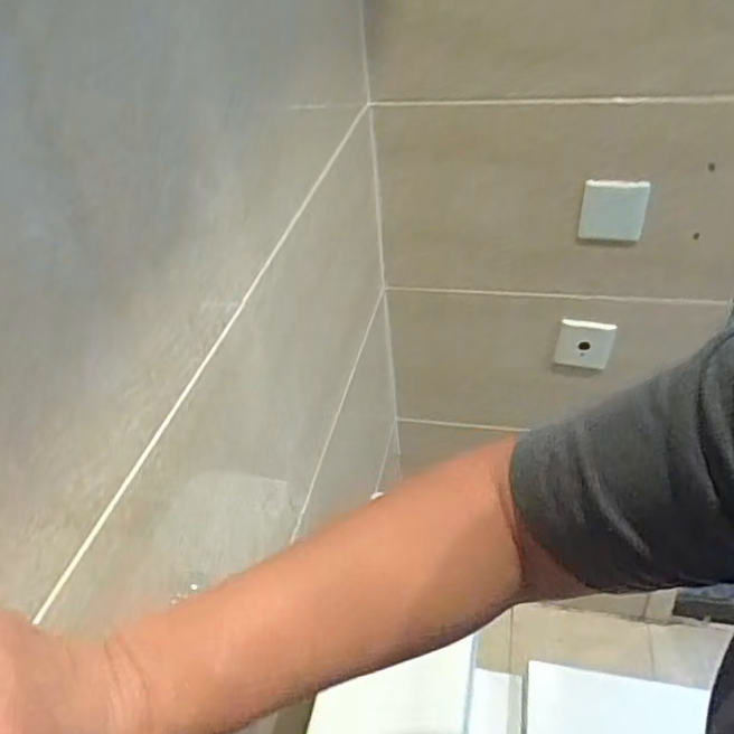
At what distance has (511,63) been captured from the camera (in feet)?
2.78

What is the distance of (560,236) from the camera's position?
97.6 centimetres

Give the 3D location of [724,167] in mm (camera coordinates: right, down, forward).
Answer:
(467, -261, 880)

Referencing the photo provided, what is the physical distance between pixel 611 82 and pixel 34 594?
829mm

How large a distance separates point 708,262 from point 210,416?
0.72 m

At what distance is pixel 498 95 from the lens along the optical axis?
0.88 metres

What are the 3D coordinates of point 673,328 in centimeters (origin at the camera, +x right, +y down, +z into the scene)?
(46.9, -5.9, 103.3)

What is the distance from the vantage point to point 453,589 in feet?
1.12

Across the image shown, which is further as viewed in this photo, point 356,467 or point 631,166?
point 356,467

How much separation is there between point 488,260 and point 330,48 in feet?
1.23

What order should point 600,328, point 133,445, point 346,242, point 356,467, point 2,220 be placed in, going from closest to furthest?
point 2,220 < point 133,445 < point 346,242 < point 600,328 < point 356,467

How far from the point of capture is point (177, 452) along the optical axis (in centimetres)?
81.4

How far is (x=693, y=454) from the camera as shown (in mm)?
284

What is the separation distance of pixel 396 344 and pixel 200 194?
29.27 inches

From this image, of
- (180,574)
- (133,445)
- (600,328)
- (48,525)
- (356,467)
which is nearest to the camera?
(48,525)

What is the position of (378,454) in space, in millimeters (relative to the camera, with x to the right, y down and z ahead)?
(23, 169, 1296)

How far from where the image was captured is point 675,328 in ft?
3.38

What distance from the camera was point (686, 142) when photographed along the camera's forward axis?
34.03 inches

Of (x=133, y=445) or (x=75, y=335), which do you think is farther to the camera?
(x=133, y=445)

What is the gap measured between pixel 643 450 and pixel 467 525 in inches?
3.82

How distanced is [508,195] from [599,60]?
20.1 centimetres

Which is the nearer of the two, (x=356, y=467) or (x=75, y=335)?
(x=75, y=335)

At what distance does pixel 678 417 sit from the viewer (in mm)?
293
